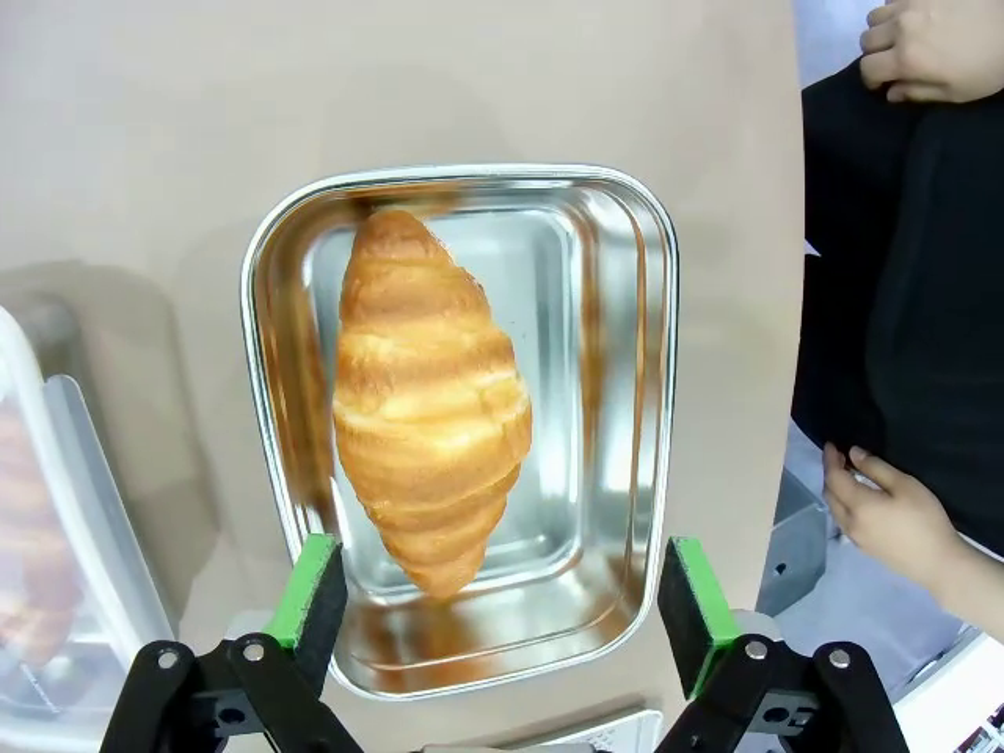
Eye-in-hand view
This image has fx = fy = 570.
Is the gripper opening of 1 inch too narrow to fit around the croissant? (yes/no)
yes

Looking at this image, is the croissant placed to the right or the left of the steel tin at column 626, row 472?
left

